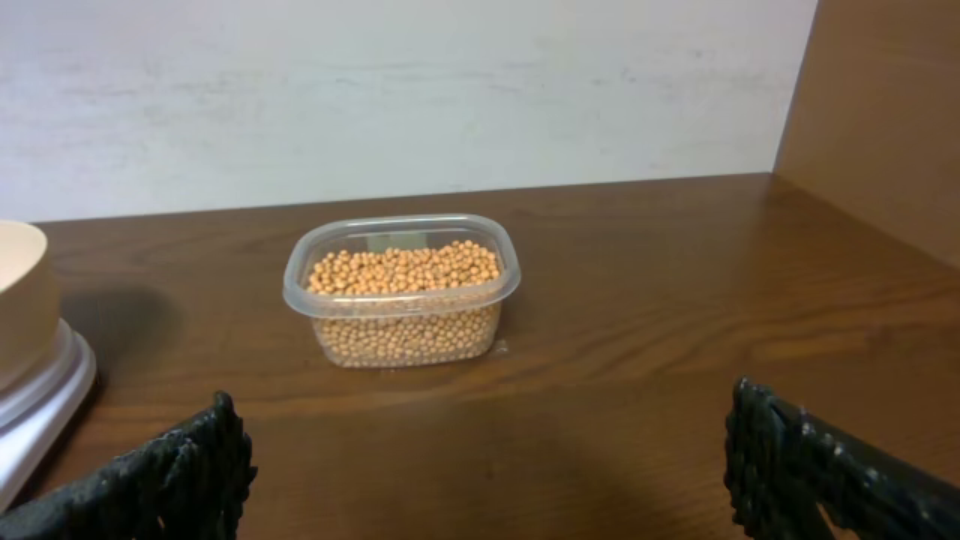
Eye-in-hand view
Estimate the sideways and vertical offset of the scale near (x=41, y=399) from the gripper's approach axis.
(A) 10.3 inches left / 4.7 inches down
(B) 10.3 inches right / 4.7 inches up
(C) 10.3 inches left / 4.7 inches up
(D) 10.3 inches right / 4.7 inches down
A

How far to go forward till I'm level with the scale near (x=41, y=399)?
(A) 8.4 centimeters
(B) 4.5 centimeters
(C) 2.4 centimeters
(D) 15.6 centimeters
D

